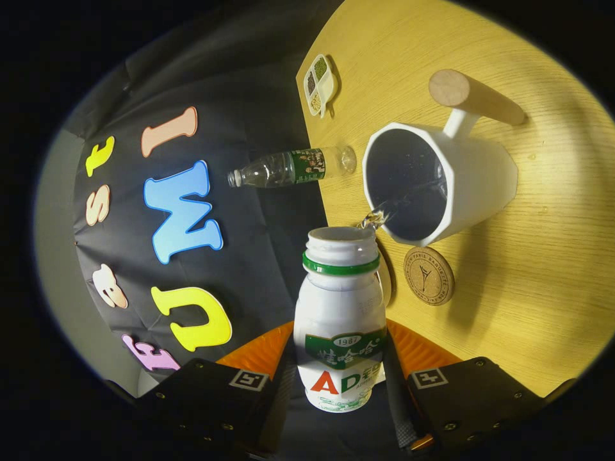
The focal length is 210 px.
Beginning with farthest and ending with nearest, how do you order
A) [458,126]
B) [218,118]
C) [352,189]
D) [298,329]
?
[218,118]
[352,189]
[298,329]
[458,126]

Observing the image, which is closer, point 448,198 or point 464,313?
point 448,198

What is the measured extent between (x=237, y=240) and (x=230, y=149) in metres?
0.37

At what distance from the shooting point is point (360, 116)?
0.29m

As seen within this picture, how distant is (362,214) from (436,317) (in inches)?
10.10

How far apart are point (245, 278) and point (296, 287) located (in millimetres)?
184

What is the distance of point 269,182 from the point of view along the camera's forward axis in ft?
1.08

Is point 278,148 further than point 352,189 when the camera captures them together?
Yes

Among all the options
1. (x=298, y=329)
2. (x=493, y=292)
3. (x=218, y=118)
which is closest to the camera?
(x=298, y=329)

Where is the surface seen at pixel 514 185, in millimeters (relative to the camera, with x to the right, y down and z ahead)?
(160, -45, 101)

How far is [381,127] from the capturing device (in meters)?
0.25

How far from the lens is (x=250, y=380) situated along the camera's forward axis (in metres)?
0.06

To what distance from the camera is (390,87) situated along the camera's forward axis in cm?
19.6

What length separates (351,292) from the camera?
3.77 inches

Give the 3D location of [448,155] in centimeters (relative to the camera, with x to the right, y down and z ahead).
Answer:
(6.4, -4.2, 7.7)

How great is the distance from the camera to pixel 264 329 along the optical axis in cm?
69.4

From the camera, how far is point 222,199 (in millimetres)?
676

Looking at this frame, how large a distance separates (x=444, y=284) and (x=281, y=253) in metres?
0.55

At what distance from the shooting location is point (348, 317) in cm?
9.3

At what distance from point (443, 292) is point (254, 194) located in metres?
0.63

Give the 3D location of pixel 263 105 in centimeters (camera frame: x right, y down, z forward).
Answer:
(-19.5, -55.3, 67.1)

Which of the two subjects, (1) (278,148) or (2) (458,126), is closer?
(2) (458,126)

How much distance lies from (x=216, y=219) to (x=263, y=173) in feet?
1.44
